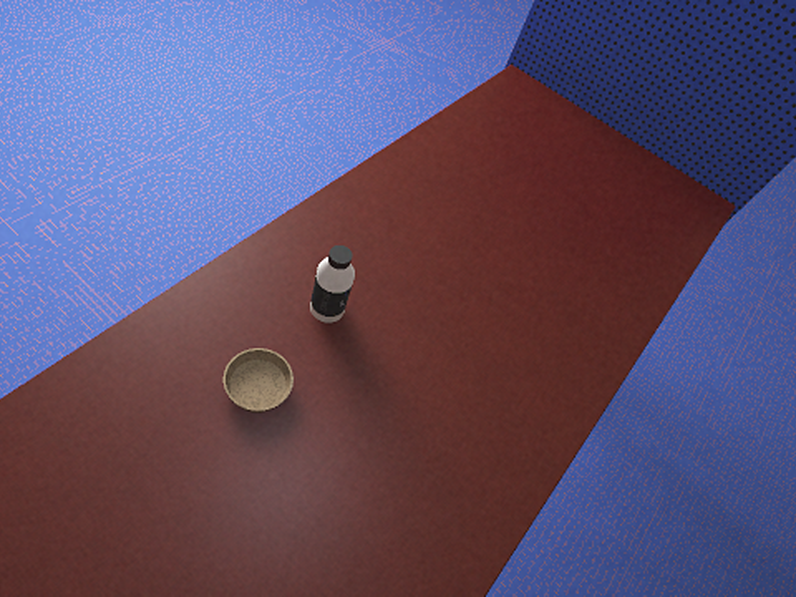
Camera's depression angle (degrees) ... 52
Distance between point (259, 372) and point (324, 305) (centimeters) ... 12.6
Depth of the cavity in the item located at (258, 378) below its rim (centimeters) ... 1.8
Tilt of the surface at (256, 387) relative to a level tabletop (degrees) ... 0
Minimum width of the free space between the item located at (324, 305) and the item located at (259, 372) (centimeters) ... 9.1
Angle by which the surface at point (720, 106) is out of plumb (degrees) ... 0
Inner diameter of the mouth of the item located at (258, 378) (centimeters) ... 8.2
